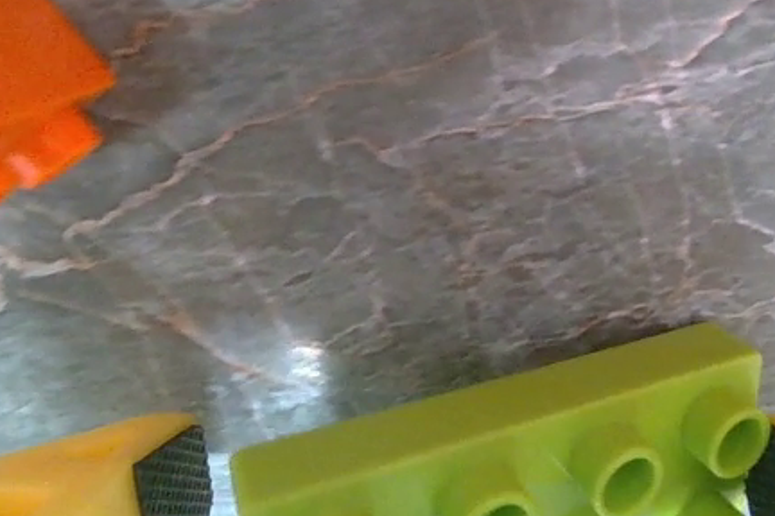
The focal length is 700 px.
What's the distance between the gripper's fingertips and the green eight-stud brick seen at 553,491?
about 1.4 centimeters
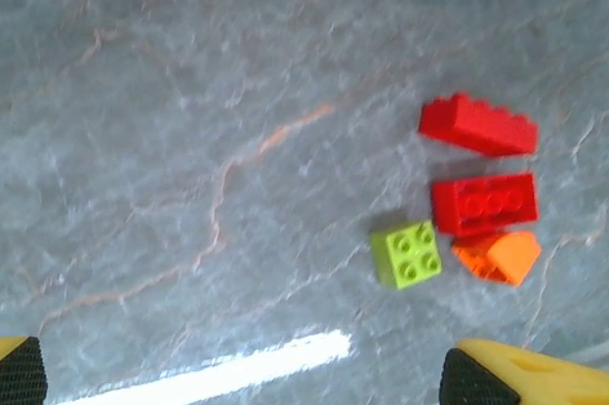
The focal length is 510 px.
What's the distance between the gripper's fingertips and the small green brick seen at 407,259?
about 21.8 centimeters
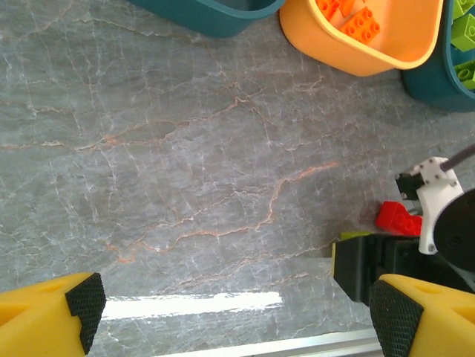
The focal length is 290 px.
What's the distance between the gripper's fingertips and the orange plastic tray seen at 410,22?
about 36.6 centimeters
